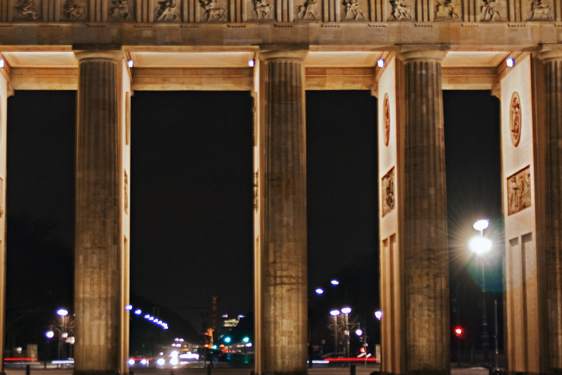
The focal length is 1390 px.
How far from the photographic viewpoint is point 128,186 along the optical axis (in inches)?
2126

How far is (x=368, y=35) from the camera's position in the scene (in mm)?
48455

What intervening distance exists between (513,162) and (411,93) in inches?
255

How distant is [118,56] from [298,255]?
929 centimetres

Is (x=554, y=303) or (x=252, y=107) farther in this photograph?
(x=252, y=107)

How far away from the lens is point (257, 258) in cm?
5149

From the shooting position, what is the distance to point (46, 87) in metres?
54.8

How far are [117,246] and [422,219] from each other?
10.5m

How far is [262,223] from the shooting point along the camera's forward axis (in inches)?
1905

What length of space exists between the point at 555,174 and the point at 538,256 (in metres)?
2.93

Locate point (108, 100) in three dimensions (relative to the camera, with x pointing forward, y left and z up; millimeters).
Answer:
(47755, 5979, 2998)

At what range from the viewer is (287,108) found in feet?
158

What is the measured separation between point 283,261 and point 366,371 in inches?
1221

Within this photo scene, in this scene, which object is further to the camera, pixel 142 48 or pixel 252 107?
pixel 252 107

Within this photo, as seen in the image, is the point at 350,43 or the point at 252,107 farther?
the point at 252,107

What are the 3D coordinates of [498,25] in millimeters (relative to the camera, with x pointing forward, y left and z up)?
(48665, -7543, 5659)

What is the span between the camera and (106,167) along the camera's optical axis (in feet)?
156

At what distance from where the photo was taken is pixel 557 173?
159 feet

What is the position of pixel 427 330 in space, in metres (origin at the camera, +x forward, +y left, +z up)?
(47.72, -4.91, -4.78)

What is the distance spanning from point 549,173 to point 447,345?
6887mm

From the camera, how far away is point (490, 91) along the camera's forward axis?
5628 cm
